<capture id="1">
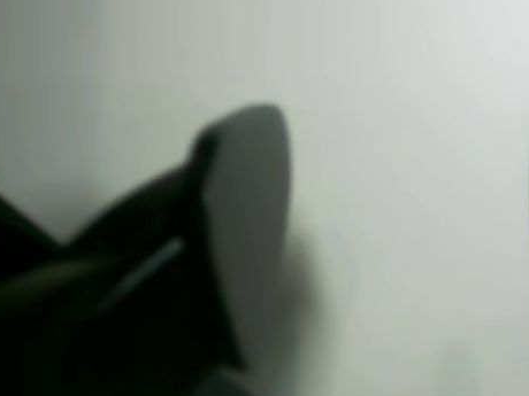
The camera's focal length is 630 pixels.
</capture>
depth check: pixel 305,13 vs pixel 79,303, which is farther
Pixel 305,13.
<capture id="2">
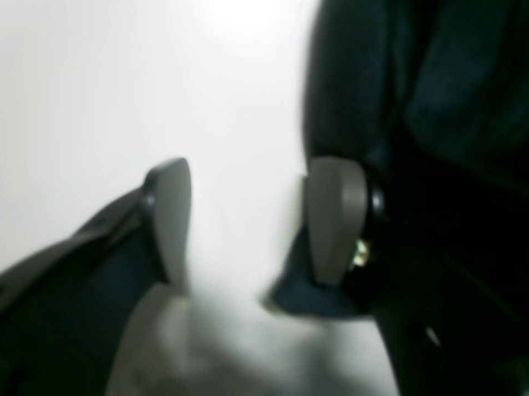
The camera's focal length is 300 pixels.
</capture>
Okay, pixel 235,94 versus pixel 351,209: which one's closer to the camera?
Pixel 351,209.
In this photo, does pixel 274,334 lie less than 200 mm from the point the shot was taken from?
Yes.
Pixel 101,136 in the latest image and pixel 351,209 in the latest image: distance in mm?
97 mm.
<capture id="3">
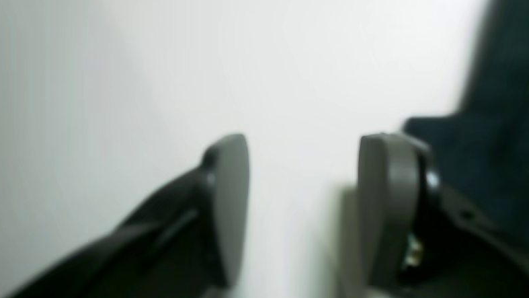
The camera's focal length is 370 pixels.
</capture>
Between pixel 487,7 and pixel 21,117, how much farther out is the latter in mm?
59 mm.
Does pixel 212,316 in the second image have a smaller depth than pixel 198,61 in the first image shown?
Yes.
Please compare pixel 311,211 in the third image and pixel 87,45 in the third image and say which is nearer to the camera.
Pixel 311,211 in the third image.
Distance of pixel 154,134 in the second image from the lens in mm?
117 mm.
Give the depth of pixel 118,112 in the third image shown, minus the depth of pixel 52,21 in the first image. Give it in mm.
-43 mm.
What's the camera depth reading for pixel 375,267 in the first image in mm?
203 mm.
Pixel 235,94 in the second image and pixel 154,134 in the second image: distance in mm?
35 mm.
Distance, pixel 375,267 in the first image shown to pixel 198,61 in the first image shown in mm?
86 mm.
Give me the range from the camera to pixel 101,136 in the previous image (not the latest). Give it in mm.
115 mm.
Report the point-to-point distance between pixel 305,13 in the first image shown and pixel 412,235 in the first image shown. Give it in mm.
78 mm.
